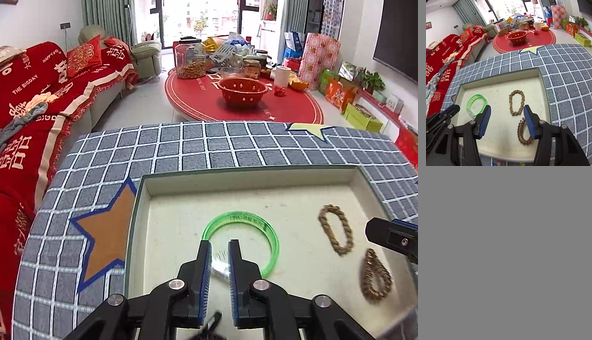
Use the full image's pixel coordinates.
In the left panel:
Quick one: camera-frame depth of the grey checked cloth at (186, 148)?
around 12.2 inches
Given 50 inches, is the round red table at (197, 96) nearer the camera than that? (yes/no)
yes
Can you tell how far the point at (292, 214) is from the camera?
around 8.3 inches
